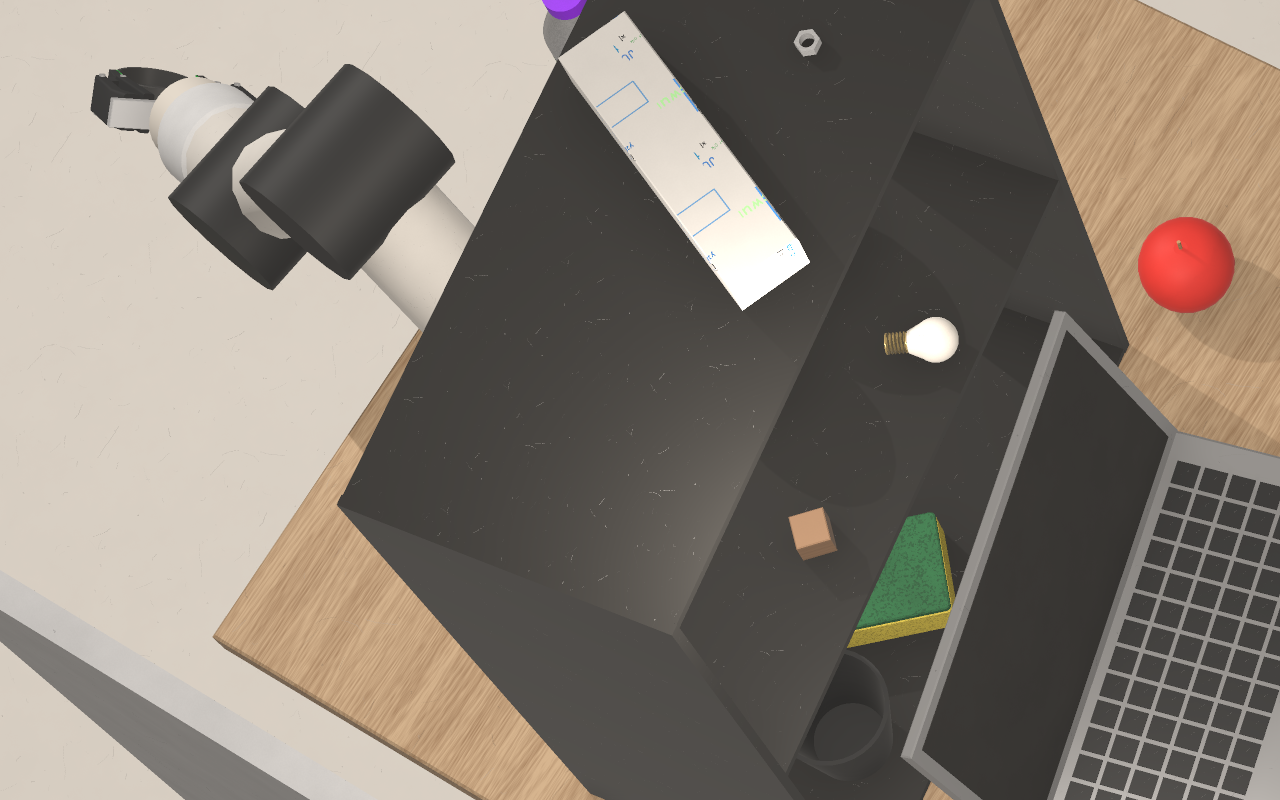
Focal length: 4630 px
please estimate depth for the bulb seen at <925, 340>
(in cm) 279
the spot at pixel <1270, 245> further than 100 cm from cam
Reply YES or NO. YES.
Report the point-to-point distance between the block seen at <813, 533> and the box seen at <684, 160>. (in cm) 32
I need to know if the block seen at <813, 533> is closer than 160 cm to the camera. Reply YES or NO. NO.
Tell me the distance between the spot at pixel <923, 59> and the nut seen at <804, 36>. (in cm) 7
